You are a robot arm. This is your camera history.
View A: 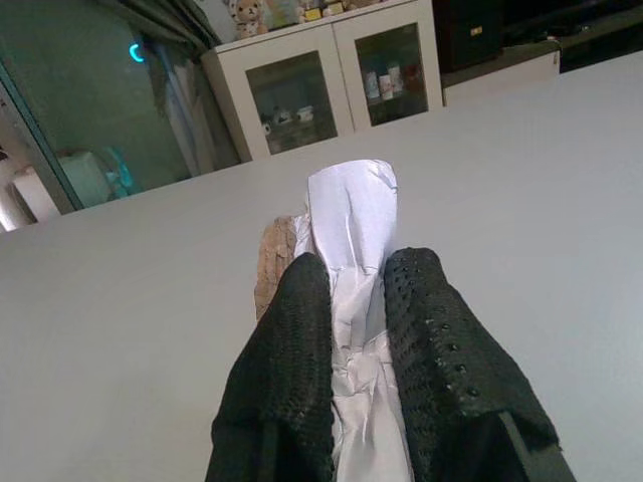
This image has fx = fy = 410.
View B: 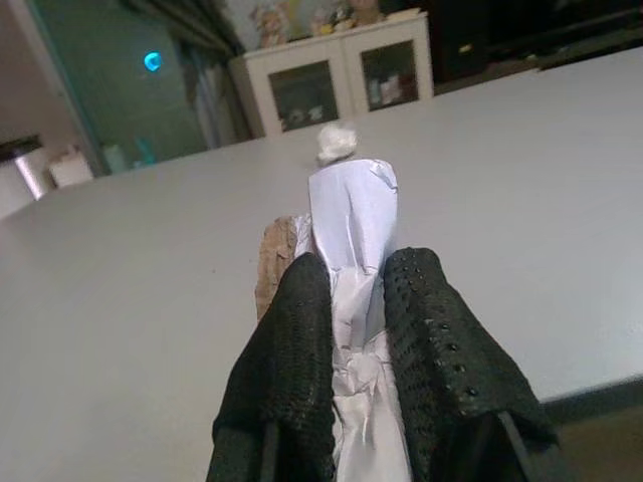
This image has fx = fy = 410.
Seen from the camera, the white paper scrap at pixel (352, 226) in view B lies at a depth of 4.2 in.
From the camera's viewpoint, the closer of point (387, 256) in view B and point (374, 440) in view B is point (374, 440) in view B.
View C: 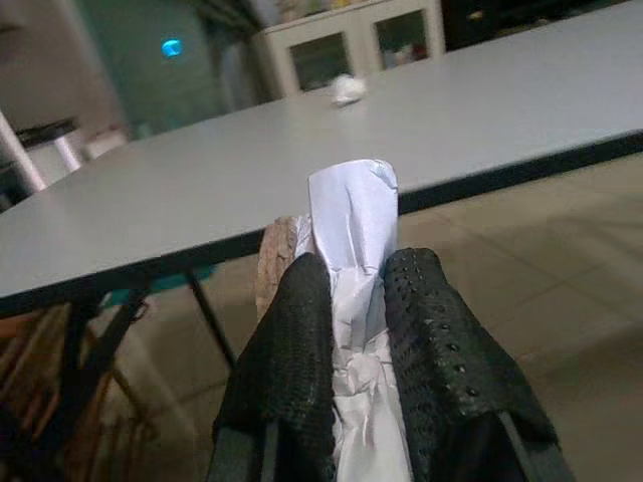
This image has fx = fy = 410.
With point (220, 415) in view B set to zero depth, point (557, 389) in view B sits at 3.6 in.
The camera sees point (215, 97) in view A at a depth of 45.5 in.
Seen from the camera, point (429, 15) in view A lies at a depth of 42.6 in.
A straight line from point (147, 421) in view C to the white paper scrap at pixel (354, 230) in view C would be 39.8 in long.
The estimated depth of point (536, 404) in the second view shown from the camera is 2.3 in.
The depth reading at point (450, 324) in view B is 2.6 in.
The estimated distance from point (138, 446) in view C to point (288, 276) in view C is 40.1 in.
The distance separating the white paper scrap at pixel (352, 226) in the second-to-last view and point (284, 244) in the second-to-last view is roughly 0.8 in.
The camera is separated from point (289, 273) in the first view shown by 3.6 in.
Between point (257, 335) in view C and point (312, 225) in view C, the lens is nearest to point (257, 335) in view C.
